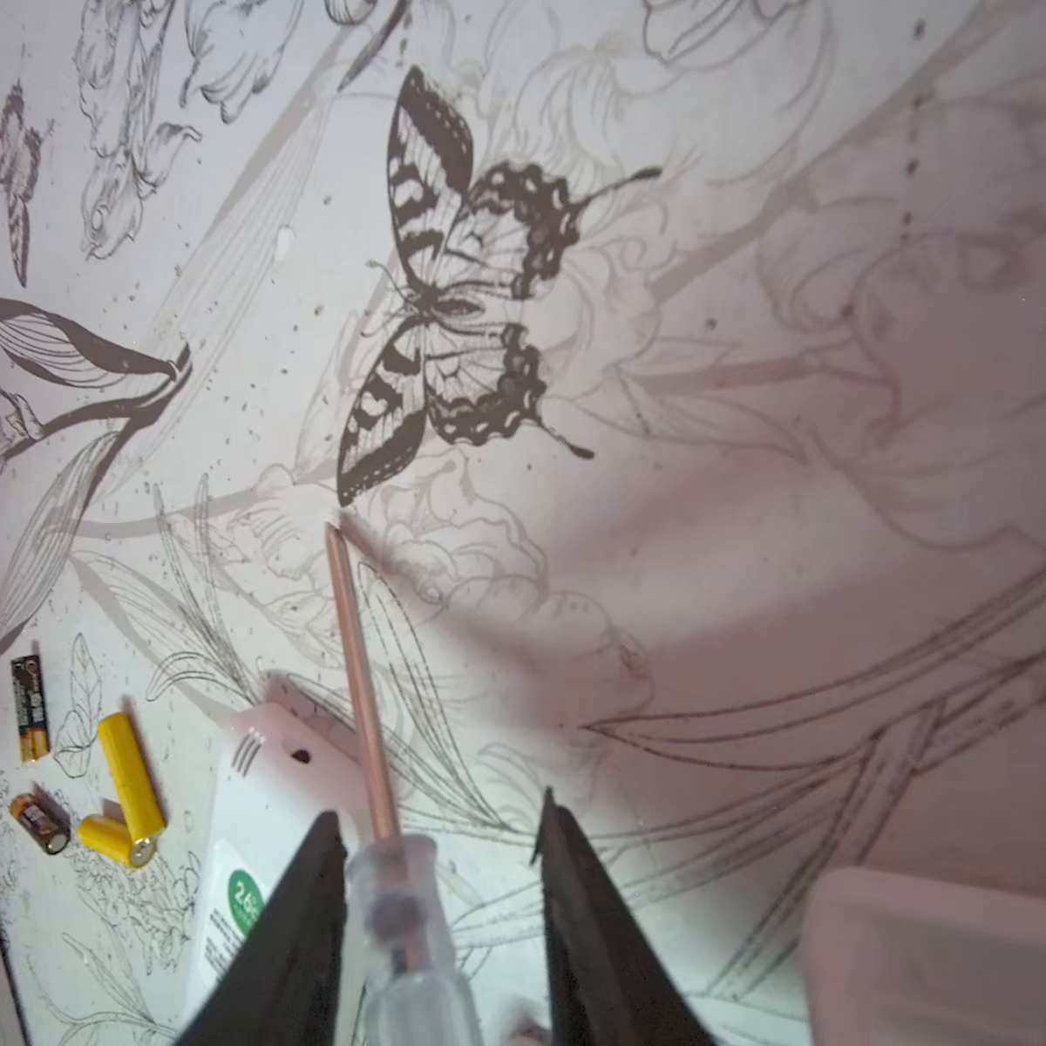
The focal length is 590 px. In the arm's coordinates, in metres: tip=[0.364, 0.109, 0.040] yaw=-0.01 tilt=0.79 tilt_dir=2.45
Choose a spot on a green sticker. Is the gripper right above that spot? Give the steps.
Green sticker: at (241, 887)
Going straight down, the gripper lands at: (525, 777)
Offset right in the picture ≈ -0.073 m
Offset up in the picture ≈ -0.040 m
Picture right, in the arm's axes = (cos(yaw), sin(yaw)) = (cos(-0.01), sin(-0.01)) = (1.000, -0.010)
Picture up, in the arm's axes = (-sin(yaw), cos(yaw)) = (0.010, 1.000)
Move = offset right · picture right + offset up · picture up = -0.073 · (1.000, -0.010) + (-0.040) · (0.010, 1.000) = (-0.073, -0.039) m
Target = tip + move = (0.364, 0.109) + (-0.073, -0.039) = (0.291, 0.070) m
Distance to move = √((-0.073)² + (-0.039)²) = 0.083 m
Lined up (within 0.02 m)? 0.083 ≥ 0.02, so no
